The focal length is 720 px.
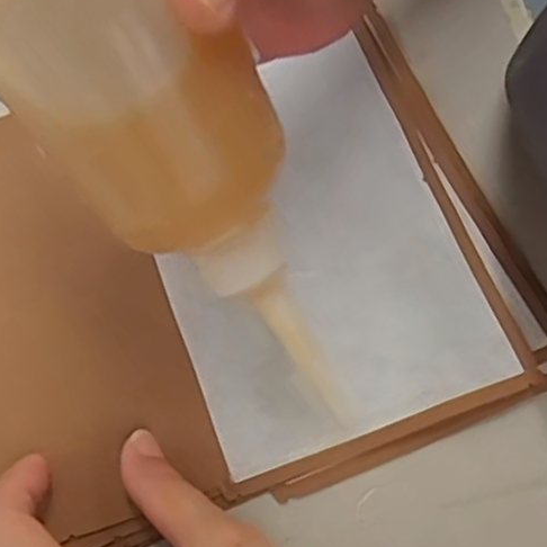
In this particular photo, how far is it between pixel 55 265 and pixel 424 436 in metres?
0.157

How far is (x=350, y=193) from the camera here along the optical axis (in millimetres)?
297

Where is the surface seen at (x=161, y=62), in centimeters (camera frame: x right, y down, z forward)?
(-2.4, -4.6, 18.3)

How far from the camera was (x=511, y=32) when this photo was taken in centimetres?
33.6

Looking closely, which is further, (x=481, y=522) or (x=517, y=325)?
(x=517, y=325)

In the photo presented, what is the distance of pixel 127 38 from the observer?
181 mm

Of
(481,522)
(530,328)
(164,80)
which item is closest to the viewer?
(164,80)

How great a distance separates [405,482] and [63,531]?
0.119 meters

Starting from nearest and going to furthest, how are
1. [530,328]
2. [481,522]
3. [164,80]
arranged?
1. [164,80]
2. [481,522]
3. [530,328]

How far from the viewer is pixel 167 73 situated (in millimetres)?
184

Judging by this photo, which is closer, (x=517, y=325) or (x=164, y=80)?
(x=164, y=80)

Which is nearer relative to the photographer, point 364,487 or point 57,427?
point 364,487

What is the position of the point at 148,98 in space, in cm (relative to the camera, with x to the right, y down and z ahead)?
(-2.8, -3.8, 18.5)

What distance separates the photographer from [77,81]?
181 millimetres

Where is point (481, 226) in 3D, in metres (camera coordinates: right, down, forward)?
(0.083, -0.017, 0.289)

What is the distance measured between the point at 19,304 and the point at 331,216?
0.407ft

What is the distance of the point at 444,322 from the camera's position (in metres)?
0.265

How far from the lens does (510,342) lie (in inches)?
10.16

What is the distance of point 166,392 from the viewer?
0.882 feet

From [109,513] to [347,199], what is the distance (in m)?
0.148

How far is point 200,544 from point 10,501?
61 mm

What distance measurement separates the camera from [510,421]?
0.809 ft

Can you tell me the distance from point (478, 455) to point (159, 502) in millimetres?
111
